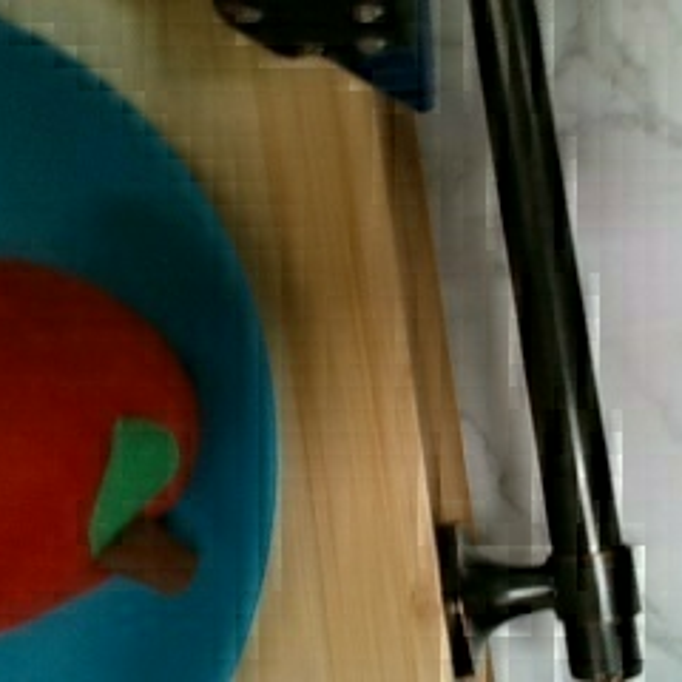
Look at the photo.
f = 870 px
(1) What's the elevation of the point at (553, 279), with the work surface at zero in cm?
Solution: It's 9.0 centimetres up.
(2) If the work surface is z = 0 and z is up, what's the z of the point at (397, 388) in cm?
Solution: Its height is 13.1 centimetres.
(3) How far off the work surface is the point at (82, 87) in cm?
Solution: Its height is 15.2 centimetres.
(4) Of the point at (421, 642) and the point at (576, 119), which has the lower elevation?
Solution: It's the point at (576, 119).
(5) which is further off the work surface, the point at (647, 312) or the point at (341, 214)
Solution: The point at (341, 214) is higher.
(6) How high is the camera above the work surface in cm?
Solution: The camera is at 35.3 centimetres.
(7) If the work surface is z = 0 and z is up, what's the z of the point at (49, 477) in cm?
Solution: It's 20.2 centimetres up.
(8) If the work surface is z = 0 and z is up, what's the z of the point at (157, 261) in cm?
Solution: Its height is 14.9 centimetres.
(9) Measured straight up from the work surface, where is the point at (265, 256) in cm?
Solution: It's 13.2 centimetres up.
